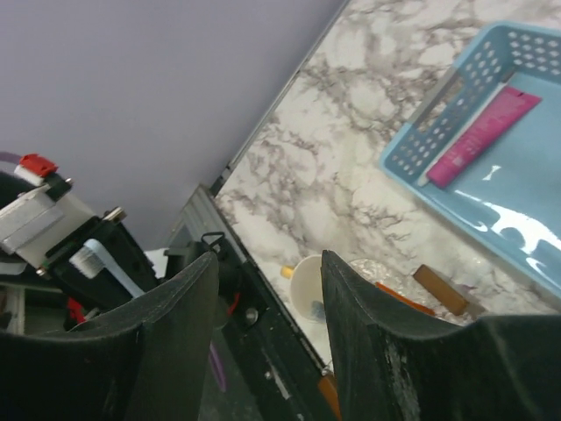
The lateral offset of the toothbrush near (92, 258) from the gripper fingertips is 5.8 in left.
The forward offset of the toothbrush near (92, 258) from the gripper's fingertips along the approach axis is 2.7 in.
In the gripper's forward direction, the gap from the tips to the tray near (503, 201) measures 7.3 in.
